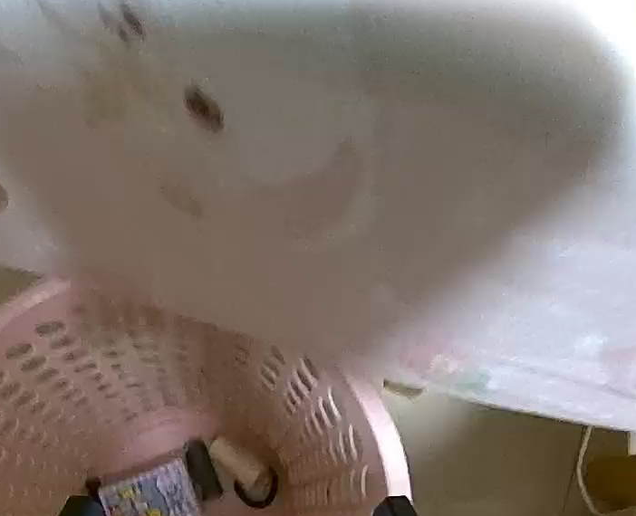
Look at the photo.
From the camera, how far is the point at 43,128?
87 mm.
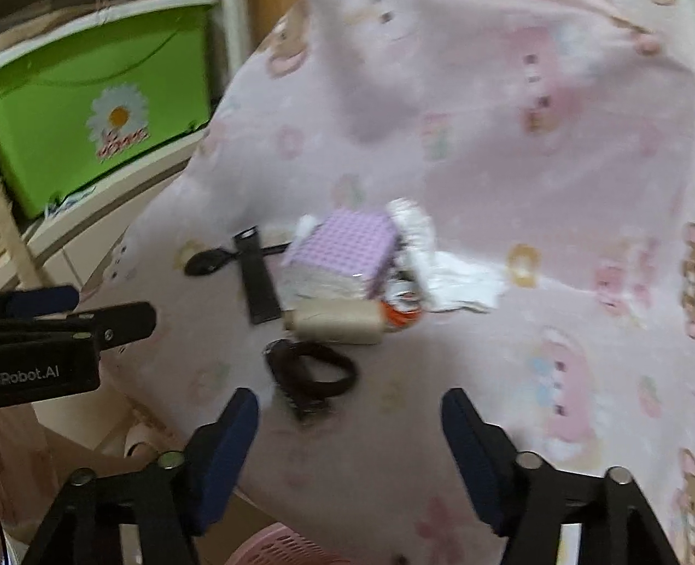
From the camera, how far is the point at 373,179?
240 mm.
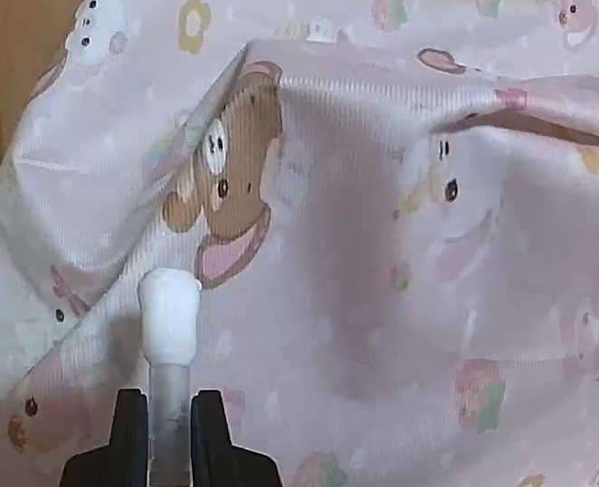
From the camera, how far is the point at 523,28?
379 mm.
